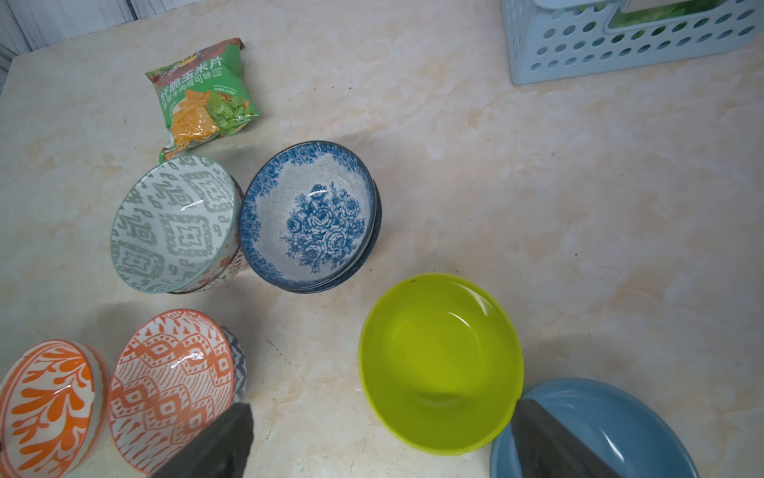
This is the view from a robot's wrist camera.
side offset the lime-green bowl at (x=440, y=364) - Right 50 mm
